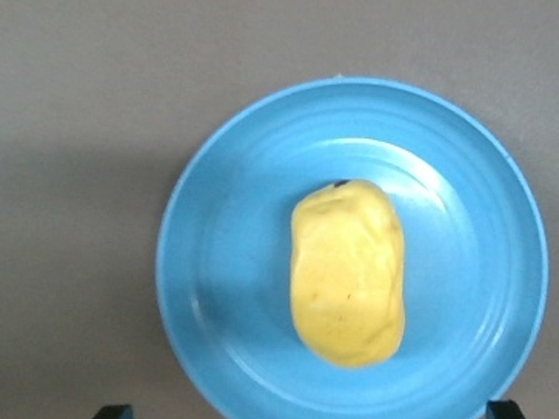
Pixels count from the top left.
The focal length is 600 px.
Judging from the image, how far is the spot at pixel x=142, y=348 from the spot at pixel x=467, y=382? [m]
0.177m
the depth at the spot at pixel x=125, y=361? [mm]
342mm
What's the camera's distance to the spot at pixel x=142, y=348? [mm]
340mm
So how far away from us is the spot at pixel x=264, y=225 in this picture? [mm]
320mm
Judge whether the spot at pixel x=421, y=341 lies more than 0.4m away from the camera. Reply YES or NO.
NO
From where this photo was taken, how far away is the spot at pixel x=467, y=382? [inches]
12.1in
